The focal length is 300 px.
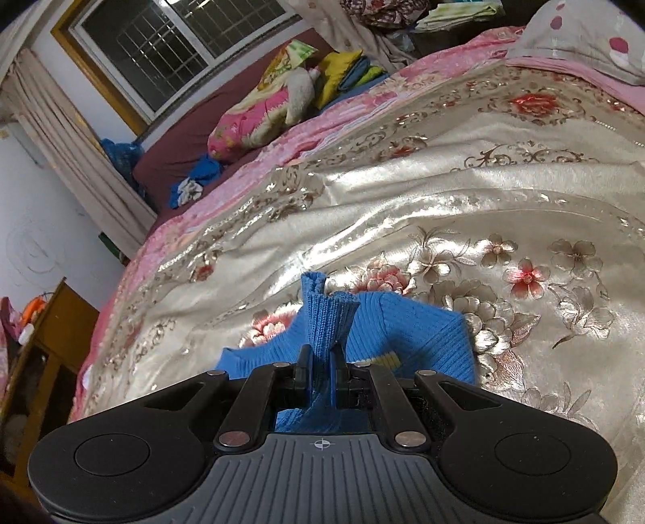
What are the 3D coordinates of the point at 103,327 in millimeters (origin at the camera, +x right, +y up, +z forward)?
(-750, -167, 820)

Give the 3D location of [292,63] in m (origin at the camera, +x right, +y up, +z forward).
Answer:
(-0.157, 1.122, 1.269)

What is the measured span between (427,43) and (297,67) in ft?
2.21

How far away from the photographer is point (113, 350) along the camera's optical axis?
63.1 centimetres

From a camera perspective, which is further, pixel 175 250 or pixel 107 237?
pixel 107 237

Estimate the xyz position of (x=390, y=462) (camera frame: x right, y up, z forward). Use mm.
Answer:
(13, -36, 50)

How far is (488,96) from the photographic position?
0.42 meters

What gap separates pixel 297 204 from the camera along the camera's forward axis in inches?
19.59

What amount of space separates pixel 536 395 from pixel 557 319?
63mm

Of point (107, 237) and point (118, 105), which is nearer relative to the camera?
point (118, 105)

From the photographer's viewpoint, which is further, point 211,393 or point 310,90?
point 310,90

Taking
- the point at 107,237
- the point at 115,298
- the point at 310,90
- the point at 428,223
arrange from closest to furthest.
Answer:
the point at 428,223
the point at 115,298
the point at 310,90
the point at 107,237

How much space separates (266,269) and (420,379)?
1.191ft

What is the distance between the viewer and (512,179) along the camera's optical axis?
286 mm

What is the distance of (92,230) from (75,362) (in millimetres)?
1368

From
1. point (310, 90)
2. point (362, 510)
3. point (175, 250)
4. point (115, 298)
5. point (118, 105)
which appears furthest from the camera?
point (118, 105)

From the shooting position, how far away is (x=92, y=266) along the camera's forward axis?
1.79 m

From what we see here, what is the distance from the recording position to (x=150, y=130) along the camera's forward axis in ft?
5.69

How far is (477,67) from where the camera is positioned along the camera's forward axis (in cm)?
52.8

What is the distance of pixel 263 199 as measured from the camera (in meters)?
0.62

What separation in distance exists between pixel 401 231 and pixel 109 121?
7.831 ft

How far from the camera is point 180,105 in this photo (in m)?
1.66

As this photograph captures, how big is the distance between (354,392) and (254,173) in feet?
2.82
